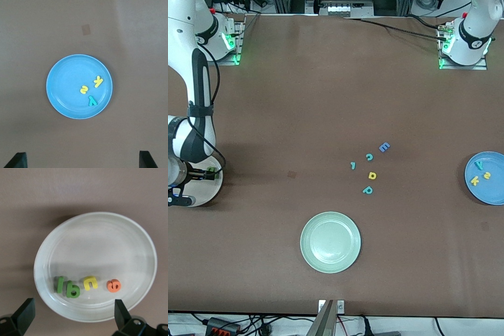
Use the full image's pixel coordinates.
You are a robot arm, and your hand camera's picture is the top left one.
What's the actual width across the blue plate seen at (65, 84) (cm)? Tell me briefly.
Close to 20.0 cm.
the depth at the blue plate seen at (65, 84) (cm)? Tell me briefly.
It's roughly 58.6 cm from the lens.
